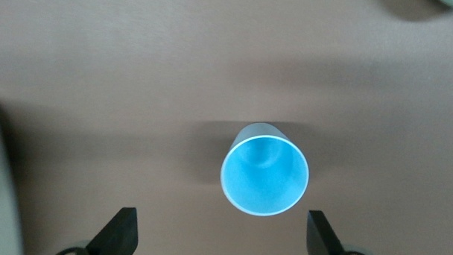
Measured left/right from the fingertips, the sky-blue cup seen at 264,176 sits 1.4 inches to the right.
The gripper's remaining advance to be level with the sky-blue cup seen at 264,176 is 6.3 inches.
